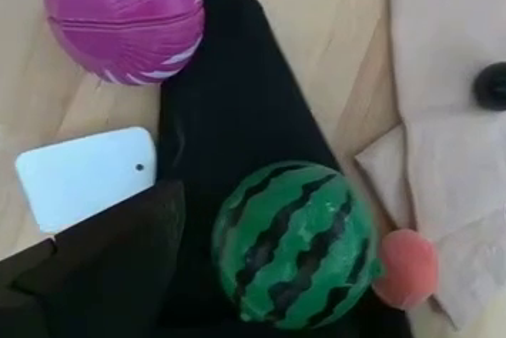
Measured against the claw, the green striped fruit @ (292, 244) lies left.
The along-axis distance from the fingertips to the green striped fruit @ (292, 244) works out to 0.034 metres.
